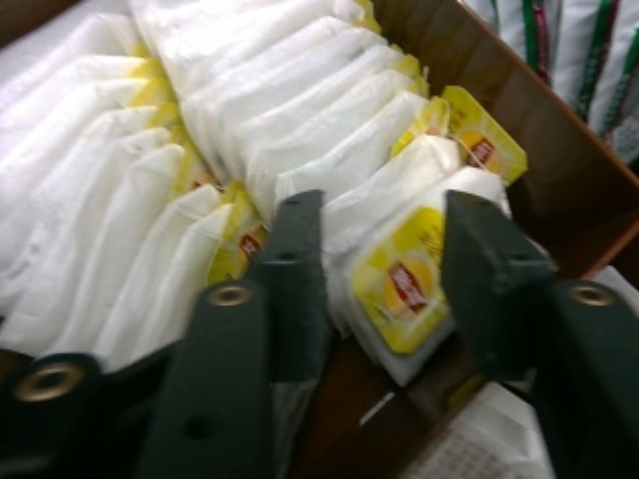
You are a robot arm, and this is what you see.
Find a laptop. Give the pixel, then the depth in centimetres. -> No laptop in this image
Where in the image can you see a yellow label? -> (400, 294)
